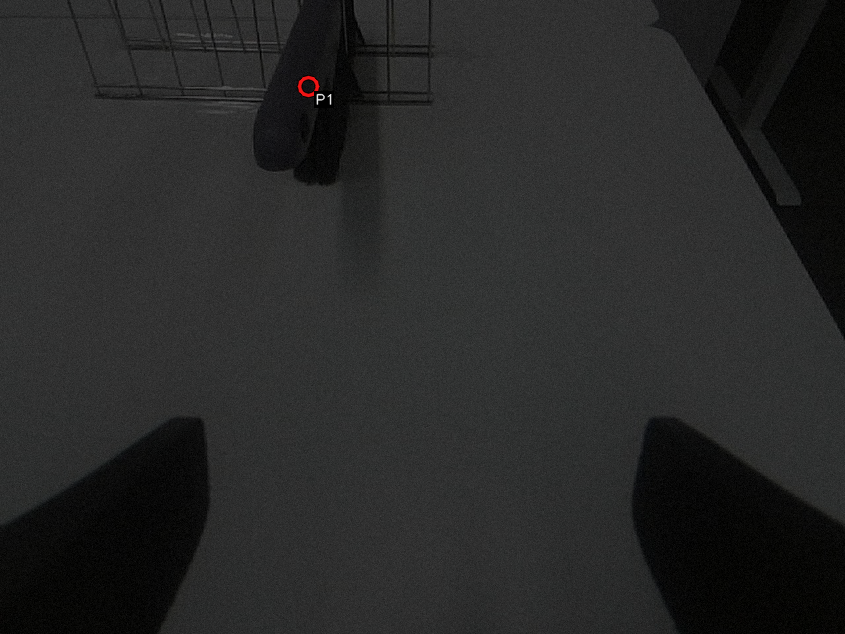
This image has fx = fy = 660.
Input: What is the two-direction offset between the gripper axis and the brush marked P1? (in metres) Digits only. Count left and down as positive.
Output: +0.060, -0.047
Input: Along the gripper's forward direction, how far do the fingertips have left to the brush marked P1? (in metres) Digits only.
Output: 0.303
